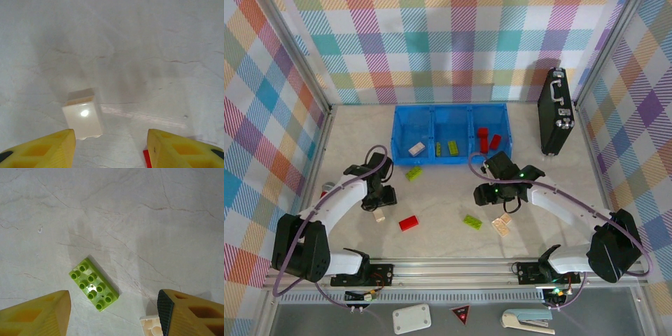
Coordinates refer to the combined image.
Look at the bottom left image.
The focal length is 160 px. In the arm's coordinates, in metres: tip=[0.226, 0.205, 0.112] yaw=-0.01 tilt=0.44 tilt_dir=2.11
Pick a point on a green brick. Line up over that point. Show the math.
Green brick: pixel (94, 283)
Spot straight below the gripper: (134, 260)
Error right in the image ≈ -0.049 m
Error up in the image ≈ -0.029 m
Image right, in the arm's axes = (cos(yaw), sin(yaw)) = (cos(-0.01), sin(-0.01)) = (1.000, -0.010)
Image up, in the arm's axes = (-sin(yaw), cos(yaw)) = (0.010, 1.000)
Move = error right × image right + error up × image up = -0.049 × (1.000, -0.010) + (-0.029) × (0.010, 1.000) = (-0.049, -0.029) m
Target = tip + move = (0.226, 0.205) + (-0.049, -0.029) = (0.177, 0.176) m
Distance to move = √((-0.049)² + (-0.029)²) = 0.057 m
Lined up before moving (within 0.02 m)? 0.057 ≥ 0.02, so no
